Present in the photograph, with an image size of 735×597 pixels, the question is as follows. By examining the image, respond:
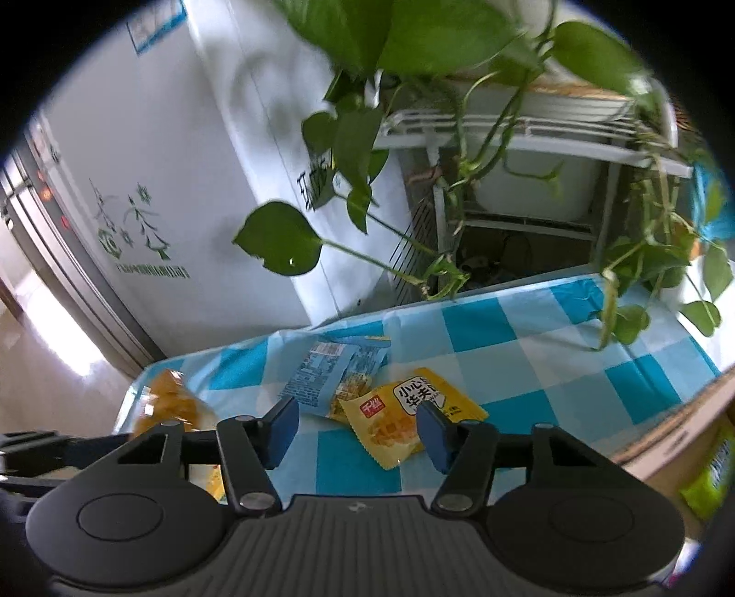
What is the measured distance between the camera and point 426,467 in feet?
0.656

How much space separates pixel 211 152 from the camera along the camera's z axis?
21.4cm

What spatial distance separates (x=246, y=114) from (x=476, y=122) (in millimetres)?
154

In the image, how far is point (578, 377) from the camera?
217 millimetres

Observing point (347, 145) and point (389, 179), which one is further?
point (389, 179)

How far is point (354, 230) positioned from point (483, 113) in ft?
0.704

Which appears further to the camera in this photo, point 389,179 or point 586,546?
point 389,179

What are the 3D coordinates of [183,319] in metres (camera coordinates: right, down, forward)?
(-0.258, 0.008, 0.462)

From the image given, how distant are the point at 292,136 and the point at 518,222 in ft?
1.176

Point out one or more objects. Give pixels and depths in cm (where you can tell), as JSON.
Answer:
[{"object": "blue packet", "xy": [331, 372], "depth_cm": 26.2}, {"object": "cardboard box", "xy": [679, 427]}, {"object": "green packet", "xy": [711, 473]}, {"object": "yellow packet", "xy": [394, 420], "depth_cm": 21.6}]

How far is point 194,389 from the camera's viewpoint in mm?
301

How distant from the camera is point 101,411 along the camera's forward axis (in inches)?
28.24

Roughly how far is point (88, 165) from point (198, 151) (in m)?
0.222

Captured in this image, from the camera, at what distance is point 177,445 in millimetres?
71

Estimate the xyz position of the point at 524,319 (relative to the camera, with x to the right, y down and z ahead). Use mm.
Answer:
(148, 5, 277)

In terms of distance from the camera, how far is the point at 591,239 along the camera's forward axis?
1.286 feet

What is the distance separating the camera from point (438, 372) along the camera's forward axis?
10.21 inches

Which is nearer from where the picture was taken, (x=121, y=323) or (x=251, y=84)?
(x=251, y=84)
